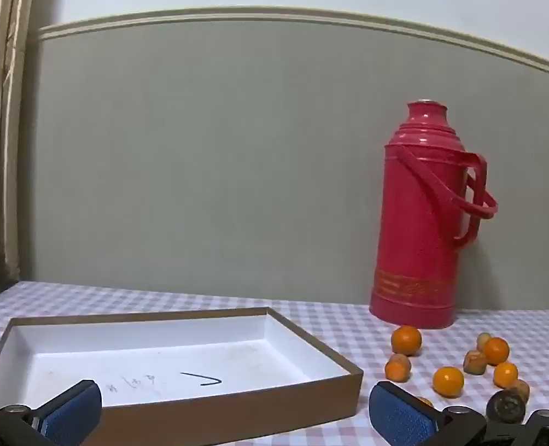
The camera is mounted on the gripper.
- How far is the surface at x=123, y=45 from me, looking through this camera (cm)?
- 73.0 centimetres.
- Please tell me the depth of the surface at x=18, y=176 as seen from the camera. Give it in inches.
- 29.3 inches.
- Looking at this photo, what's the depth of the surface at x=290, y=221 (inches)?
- 29.7 inches.
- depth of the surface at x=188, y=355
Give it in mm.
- 447 millimetres.
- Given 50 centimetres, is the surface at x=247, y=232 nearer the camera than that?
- No.
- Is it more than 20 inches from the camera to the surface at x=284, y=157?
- Yes.
